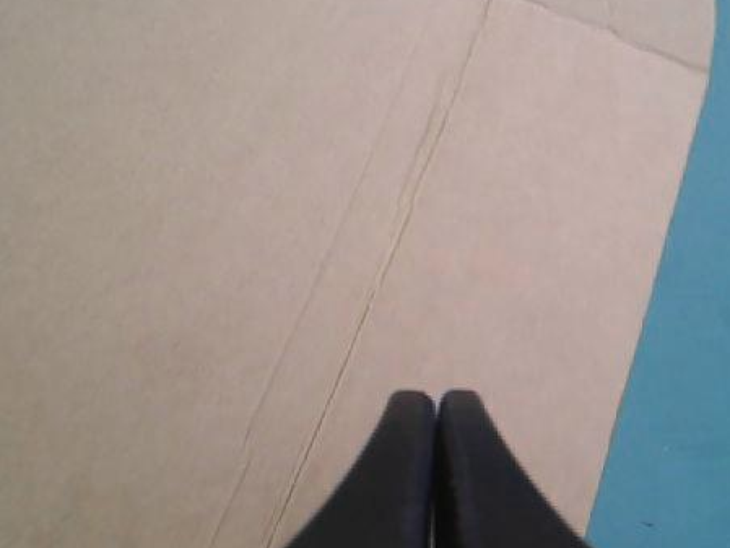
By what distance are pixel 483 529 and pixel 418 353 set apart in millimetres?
209

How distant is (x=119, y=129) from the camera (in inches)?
12.10

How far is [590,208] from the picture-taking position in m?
0.314

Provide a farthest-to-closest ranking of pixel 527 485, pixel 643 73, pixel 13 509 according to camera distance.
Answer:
pixel 643 73 > pixel 13 509 > pixel 527 485

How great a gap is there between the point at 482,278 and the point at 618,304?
0.177 feet

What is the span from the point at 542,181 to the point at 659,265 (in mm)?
57

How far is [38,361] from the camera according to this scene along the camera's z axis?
0.280 m

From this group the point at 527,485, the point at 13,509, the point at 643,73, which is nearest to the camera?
the point at 527,485

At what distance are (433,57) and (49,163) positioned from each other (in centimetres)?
15.3

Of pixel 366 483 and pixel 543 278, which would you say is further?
pixel 543 278

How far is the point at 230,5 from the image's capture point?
12.91 inches

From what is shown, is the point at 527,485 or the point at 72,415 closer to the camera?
the point at 527,485

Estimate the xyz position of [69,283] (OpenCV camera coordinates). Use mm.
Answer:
(-102, 3, 288)

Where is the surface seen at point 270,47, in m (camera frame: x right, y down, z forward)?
(-0.038, -0.091, 0.324)

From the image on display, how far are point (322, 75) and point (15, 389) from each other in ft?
0.521

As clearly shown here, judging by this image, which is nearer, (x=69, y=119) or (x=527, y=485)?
(x=527, y=485)

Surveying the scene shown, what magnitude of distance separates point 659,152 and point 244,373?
7.42 inches

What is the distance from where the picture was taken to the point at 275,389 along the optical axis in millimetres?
283

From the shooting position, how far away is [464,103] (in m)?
0.324

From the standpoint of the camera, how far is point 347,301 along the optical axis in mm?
294

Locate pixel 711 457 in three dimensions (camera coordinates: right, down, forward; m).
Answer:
(0.126, 0.067, 0.289)

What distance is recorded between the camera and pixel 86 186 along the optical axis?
30.0cm

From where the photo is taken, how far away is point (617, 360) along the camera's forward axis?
0.296 metres
